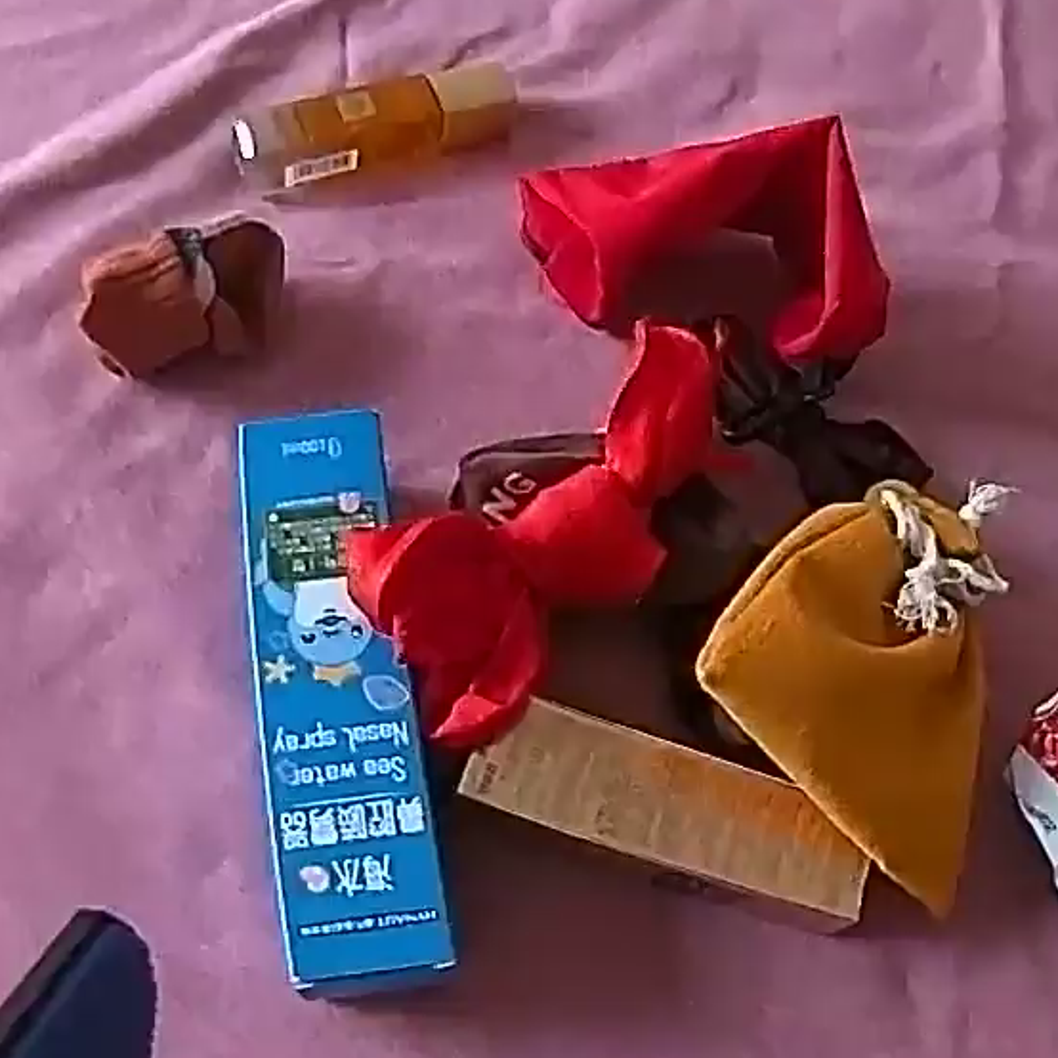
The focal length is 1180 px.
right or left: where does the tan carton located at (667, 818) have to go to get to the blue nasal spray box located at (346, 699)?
left
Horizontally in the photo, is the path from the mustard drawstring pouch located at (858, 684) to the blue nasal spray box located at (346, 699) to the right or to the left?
left
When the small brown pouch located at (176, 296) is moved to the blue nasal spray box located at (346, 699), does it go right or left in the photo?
right
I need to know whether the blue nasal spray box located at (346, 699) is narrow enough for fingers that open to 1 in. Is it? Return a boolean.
False
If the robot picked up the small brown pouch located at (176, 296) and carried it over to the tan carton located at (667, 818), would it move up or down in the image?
down
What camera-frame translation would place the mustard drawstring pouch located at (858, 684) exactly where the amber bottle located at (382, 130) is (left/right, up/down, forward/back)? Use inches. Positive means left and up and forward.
[6.6, 8.6, 4.9]
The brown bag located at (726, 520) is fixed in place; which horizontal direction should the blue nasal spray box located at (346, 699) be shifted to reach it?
right
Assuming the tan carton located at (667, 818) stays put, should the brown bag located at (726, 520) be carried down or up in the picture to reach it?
down
